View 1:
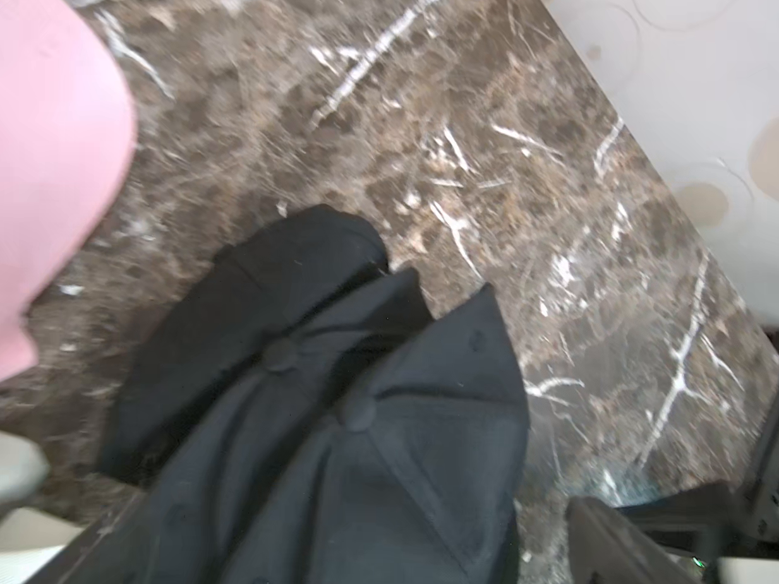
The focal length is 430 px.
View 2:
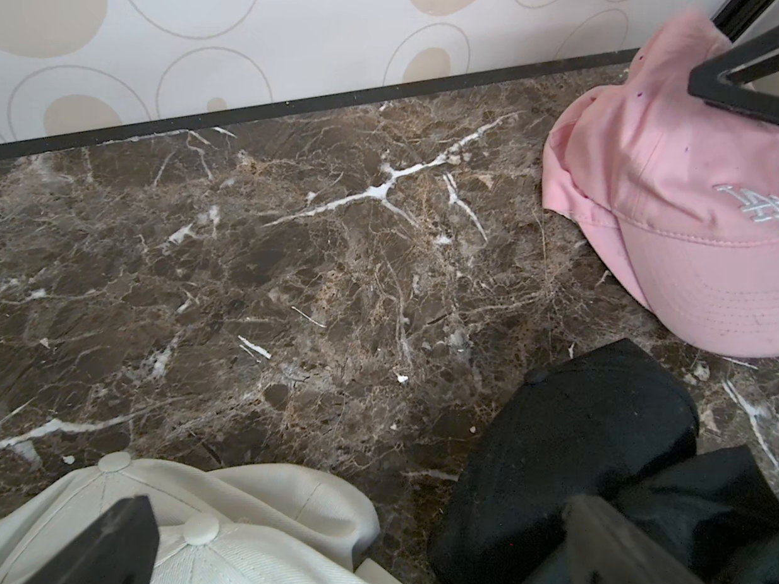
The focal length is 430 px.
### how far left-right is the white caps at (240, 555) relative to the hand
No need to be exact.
Approximately 5 centimeters to the left.

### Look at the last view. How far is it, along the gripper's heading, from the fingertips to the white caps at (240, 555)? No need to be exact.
I'd say 4 centimeters.

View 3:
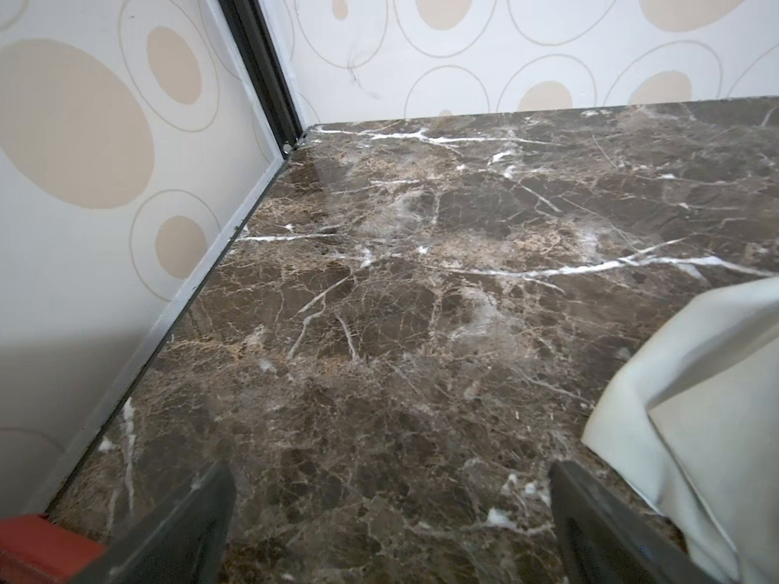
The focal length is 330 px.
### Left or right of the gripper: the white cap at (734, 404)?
The answer is right.

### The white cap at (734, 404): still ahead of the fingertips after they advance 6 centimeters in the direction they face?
Nope.

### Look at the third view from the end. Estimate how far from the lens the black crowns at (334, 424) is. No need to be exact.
Estimated at 17 centimeters.

